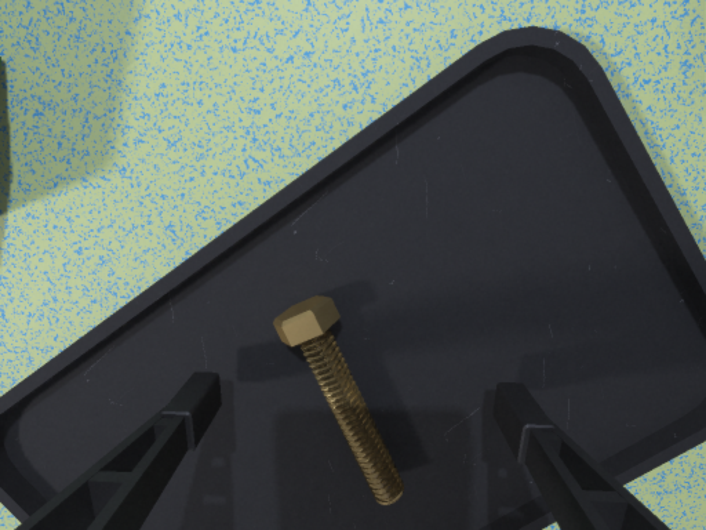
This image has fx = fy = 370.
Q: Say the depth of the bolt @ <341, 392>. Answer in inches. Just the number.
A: 4.7
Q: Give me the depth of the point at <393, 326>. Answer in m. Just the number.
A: 0.131
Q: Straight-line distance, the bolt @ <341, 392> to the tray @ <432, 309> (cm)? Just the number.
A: 4.2
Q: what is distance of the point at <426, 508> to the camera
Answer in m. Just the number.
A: 0.145
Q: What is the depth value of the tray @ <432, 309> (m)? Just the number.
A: 0.130
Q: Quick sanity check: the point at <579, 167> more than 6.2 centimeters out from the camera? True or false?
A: True.
